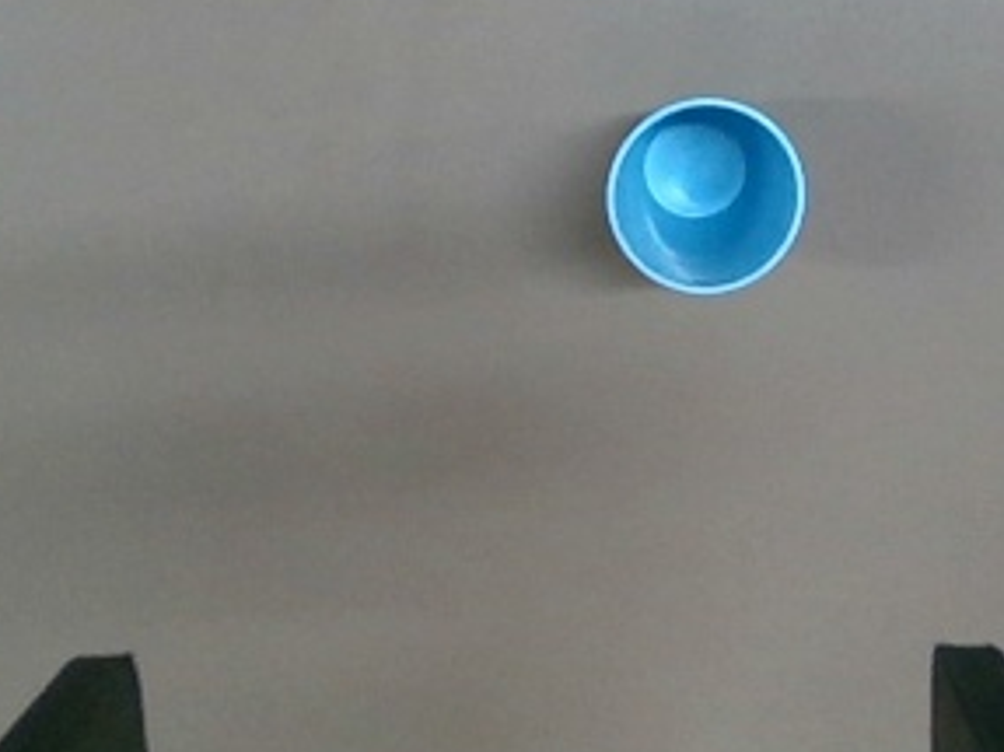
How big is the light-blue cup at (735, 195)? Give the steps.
Real size ~ 8.8 cm
Opposite edges: (606, 195), (806, 195)
Size in the image = 806 - 606 = 200 px
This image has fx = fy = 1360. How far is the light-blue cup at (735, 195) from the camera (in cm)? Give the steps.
Depth = focal length * real size / size in the image = 1360 * 8.8 / 200 = 59.8 cm
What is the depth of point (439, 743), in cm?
68.4
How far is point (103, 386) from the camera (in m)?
0.663
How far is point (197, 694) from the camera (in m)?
0.684
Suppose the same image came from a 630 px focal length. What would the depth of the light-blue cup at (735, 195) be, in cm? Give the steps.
Depth = focal length * real size / size in the image = 630 * 8.8 / 200 = 27.7 cm
